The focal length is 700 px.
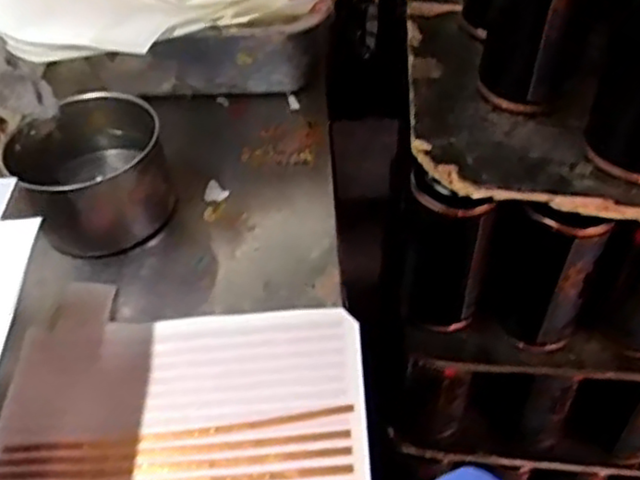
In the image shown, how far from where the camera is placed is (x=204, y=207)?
2.316ft

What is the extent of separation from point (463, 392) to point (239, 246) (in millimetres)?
312

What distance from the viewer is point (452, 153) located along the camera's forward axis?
0.549m

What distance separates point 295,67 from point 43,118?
271 mm

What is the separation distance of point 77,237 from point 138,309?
4.19 inches

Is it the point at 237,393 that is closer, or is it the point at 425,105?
the point at 237,393

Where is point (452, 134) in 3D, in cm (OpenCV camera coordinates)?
(10.8, -8.6, 56.9)

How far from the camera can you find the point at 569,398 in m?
0.759

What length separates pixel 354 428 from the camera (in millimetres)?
500

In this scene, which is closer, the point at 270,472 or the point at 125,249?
the point at 270,472

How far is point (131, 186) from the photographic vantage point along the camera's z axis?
0.637m

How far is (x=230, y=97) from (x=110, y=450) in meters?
0.446

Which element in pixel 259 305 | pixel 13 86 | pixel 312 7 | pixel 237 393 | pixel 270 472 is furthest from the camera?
pixel 312 7

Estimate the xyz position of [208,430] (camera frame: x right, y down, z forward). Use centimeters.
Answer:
(-8.2, 14.0, 51.3)

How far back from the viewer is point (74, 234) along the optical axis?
642 millimetres

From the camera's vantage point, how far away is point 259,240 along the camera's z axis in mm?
646

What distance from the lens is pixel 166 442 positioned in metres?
0.508

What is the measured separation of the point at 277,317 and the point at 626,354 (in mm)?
340

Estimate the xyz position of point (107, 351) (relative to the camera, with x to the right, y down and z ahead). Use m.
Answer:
(-0.171, 0.090, 0.565)

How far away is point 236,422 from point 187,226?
0.260m

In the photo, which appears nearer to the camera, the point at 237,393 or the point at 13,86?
the point at 237,393

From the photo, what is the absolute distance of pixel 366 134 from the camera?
1.465 metres

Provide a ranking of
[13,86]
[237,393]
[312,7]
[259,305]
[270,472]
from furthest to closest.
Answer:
1. [312,7]
2. [13,86]
3. [259,305]
4. [237,393]
5. [270,472]
